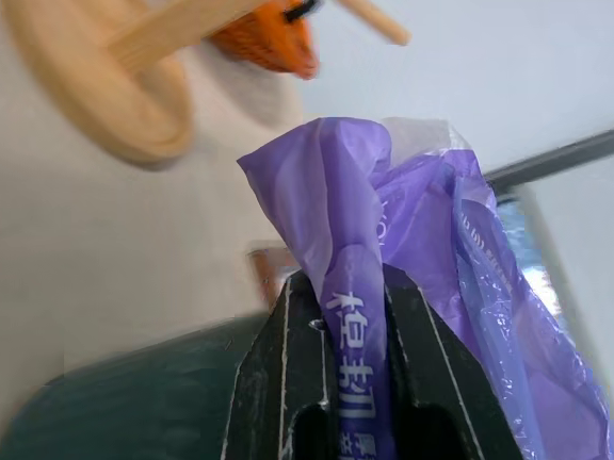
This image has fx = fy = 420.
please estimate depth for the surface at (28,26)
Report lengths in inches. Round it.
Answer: 7 in.
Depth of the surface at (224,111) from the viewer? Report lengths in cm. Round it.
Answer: 34 cm.
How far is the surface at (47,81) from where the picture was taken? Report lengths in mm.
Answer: 184 mm.
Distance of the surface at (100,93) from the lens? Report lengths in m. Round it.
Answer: 0.20 m.
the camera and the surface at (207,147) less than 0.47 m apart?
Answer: Yep.
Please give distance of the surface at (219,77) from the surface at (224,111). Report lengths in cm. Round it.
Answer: 4 cm.
